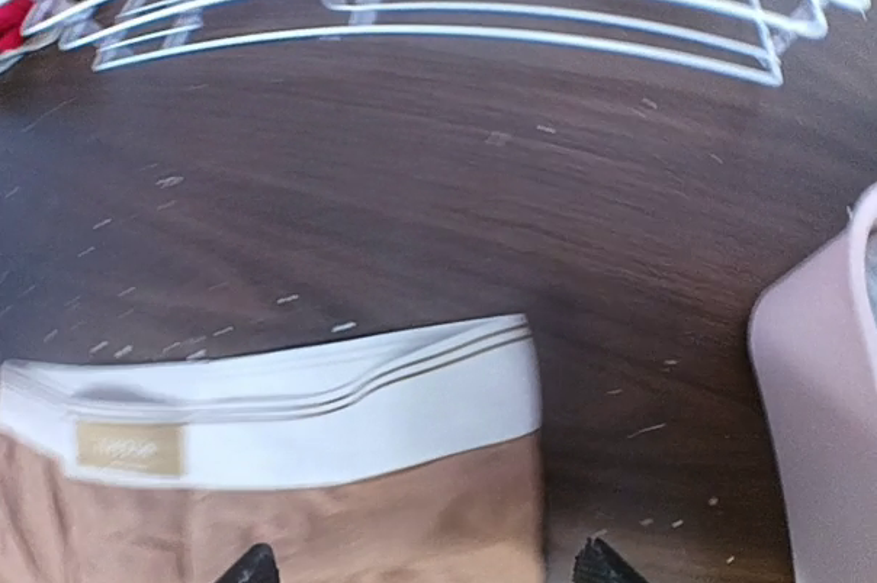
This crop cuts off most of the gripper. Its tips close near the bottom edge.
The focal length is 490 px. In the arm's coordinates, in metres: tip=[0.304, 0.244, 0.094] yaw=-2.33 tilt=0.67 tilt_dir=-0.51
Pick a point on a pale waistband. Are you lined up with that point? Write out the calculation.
Pale waistband: pixel (340, 412)
Going straight down, the gripper lands at: (469, 507)
Offset right in the image ~ -0.049 m
Offset up in the image ~ 0.037 m
Image right, in the arm's axes = (cos(yaw), sin(yaw)) = (cos(-2.33), sin(-2.33)) = (-0.688, -0.725)
Image up, in the arm's axes = (-sin(yaw), cos(yaw)) = (0.725, -0.688)
Move = offset right * image right + offset up * image up = -0.049 * (-0.688, -0.725) + 0.037 * (0.725, -0.688) = (0.061, 0.010) m
Target = tip + move = (0.304, 0.244) + (0.061, 0.010) = (0.365, 0.254) m
Distance to move = sqrt(0.061**2 + 0.010**2) = 0.062 m
Lined up (within 0.02 m)? 0.062 >= 0.02, so no
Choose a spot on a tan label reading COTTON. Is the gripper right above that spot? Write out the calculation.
Tan label reading COTTON: pixel (148, 448)
Going straight down, the gripper lands at: (469, 507)
Offset right in the image ~ -0.146 m
Offset up in the image ~ 0.017 m
Image right, in the arm's axes = (cos(yaw), sin(yaw)) = (cos(-2.33), sin(-2.33)) = (-0.688, -0.725)
Image up, in the arm's axes = (-sin(yaw), cos(yaw)) = (0.725, -0.688)
Move = offset right * image right + offset up * image up = -0.146 * (-0.688, -0.725) + 0.017 * (0.725, -0.688) = (0.113, 0.094) m
Target = tip + move = (0.304, 0.244) + (0.113, 0.094) = (0.417, 0.338) m
Distance to move = sqrt(0.113**2 + 0.094**2) = 0.147 m
Lined up (within 0.02 m)? 0.147 >= 0.02, so no
